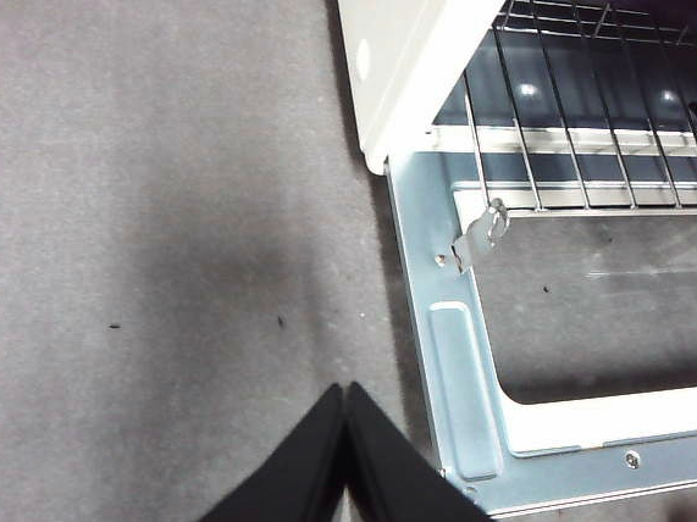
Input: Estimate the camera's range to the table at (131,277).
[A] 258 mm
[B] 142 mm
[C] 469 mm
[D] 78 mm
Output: A
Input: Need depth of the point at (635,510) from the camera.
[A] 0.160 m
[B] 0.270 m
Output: B
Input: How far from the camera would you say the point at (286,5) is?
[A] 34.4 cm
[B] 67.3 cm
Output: A
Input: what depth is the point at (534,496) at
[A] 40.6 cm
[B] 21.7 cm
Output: B
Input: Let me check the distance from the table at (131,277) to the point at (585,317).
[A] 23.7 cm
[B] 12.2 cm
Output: A
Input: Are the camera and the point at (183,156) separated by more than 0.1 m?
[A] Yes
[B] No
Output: A
